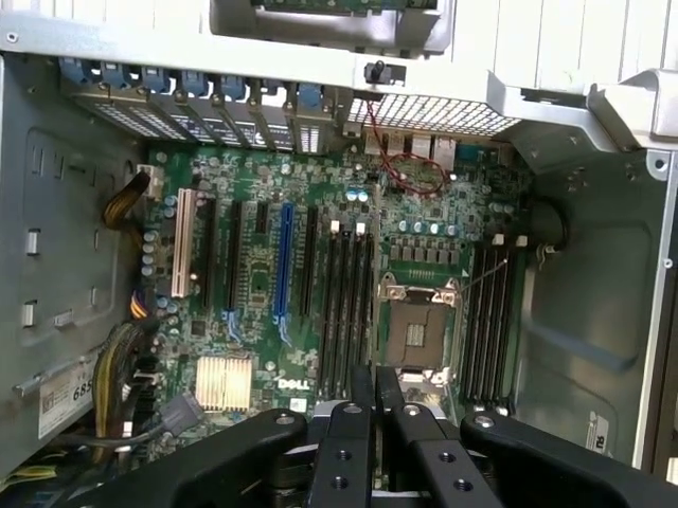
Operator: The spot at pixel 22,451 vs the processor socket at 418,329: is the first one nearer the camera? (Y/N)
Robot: Y.
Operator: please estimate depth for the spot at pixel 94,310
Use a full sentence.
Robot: The estimated depth of the spot at pixel 94,310 from the camera is 29.0 cm.
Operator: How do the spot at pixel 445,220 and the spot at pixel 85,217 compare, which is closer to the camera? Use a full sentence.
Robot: Looking at the spot at pixel 445,220 and the spot at pixel 85,217, what sits nearer the lens is the spot at pixel 85,217.
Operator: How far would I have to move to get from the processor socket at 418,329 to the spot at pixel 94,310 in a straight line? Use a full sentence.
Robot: The processor socket at 418,329 and the spot at pixel 94,310 are 25.0 cm apart.
